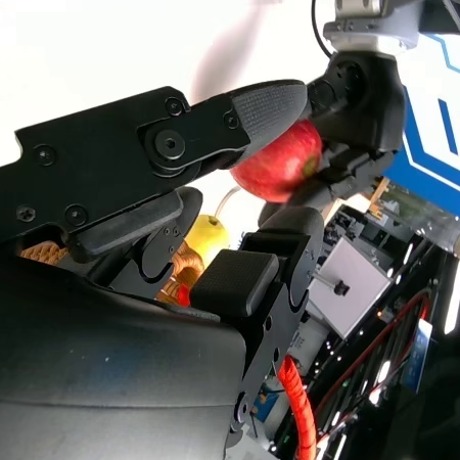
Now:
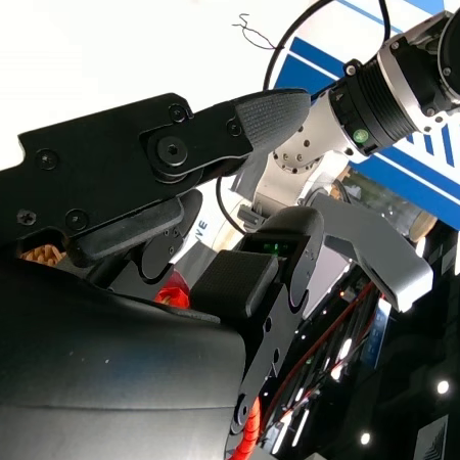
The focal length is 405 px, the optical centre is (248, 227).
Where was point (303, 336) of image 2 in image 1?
[338, 358]
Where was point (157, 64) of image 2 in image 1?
[201, 66]
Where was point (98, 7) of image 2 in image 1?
[145, 3]
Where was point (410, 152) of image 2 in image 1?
[454, 163]
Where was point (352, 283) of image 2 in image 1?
[389, 303]
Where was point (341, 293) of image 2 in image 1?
[379, 313]
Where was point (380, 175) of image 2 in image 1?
[422, 187]
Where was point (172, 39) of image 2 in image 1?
[216, 40]
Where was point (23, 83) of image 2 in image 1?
[69, 78]
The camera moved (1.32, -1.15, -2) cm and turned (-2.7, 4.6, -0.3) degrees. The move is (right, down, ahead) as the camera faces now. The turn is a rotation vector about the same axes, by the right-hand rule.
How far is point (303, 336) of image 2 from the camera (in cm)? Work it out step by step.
In image 1: (338, 358)
Lens distortion: small
Corrected for the turn = (338, 358) rotated by (2.7, -4.6, 0.3) degrees = (303, 336)
Parallax in x = 303 - 303 = 0 px, too small to triangulate
Depth ≈ 560.1 cm
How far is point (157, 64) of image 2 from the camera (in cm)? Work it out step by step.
In image 1: (201, 66)
Lens distortion: small
Corrected for the turn = (201, 66) rotated by (2.7, -4.6, 0.3) degrees = (167, 41)
Parallax in y = 41 - 64 = -23 px
Pixels from centre = 41 - 227 = -186 px
Depth = (focal length × move down - pixels from centre × move ahead) / parallax = (405 × (-1.15) - (-186) × (-2)) / (-23) = (-465.75 - 372) / (-23) = -837.75 / (-23) = 36.4 cm
